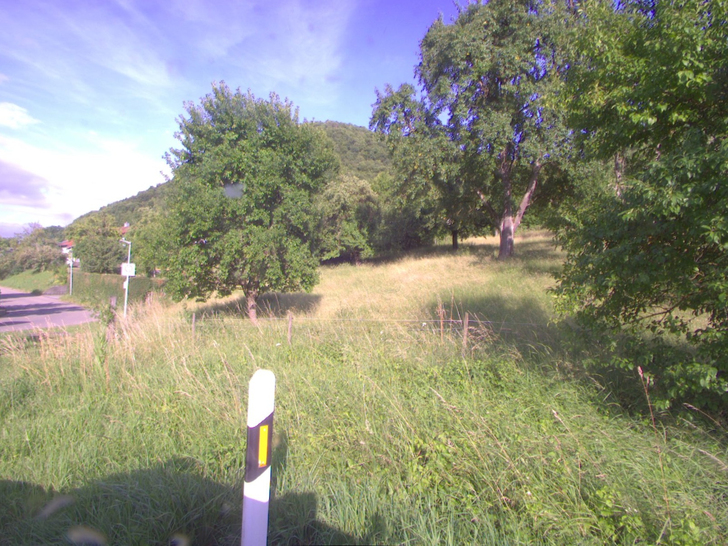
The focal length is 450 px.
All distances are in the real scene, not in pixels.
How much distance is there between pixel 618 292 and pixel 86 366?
7.24m

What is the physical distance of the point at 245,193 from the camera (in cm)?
1512

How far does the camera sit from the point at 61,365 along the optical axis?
5.81 m

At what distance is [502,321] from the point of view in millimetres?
10940

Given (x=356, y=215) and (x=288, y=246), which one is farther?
(x=356, y=215)

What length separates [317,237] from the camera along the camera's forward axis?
52.8 ft

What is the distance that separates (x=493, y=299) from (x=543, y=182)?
18.8m

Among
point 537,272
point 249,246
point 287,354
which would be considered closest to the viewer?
point 287,354

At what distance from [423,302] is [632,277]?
12.8 m

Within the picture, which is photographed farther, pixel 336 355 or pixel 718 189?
pixel 336 355

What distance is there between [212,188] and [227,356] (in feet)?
28.6

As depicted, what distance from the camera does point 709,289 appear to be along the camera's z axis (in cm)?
526

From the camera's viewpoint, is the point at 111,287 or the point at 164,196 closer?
the point at 164,196

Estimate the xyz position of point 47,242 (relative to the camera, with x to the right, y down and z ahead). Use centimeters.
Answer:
(-5055, -467, 6905)

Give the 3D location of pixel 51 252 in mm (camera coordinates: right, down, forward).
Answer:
(-44205, -2783, 61136)

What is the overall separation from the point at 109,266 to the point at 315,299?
32.7 metres

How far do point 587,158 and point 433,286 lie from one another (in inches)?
599

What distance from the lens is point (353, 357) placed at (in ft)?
24.1

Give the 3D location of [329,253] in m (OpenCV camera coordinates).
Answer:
(-3.53, -1.90, 44.94)

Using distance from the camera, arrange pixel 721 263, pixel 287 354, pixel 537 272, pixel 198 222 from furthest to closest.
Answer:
pixel 537 272, pixel 198 222, pixel 287 354, pixel 721 263

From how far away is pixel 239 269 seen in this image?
14940 mm

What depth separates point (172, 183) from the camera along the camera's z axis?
13423mm

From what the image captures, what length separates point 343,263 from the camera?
4329cm
